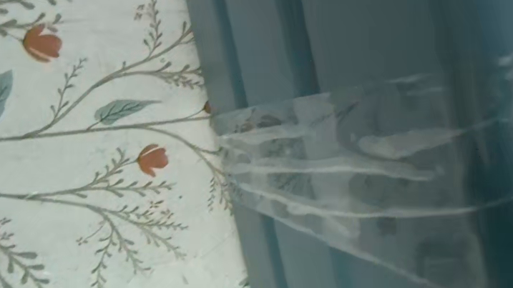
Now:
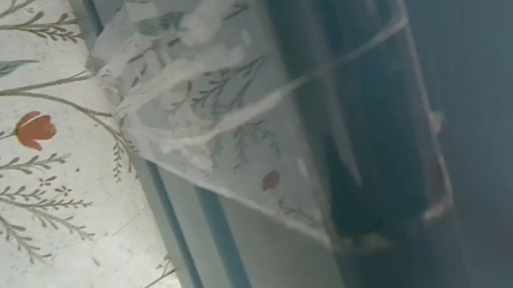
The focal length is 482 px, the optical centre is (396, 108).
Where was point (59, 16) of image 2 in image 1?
[183, 66]
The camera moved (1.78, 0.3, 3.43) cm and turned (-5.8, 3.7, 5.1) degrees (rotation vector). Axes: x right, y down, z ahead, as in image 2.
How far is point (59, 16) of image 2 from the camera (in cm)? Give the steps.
Same point in image 1: (183, 66)
Lens distortion: small
With the camera's turn undone = (183, 66) rotated by (5.8, -3.7, -5.1) degrees = (136, 36)
Disparity in x = 136 − 59 = 77 px
Pixels from centre = 136 − 396 = -260 px
Depth = (focal length × move right − pixels from centre × move ahead) / disparity = (482 × 1.78 − (-260) × 3.43) / 77 = (857.96 − (-891.8)) / 77 = 1749.76 / 77 = 22.7 cm
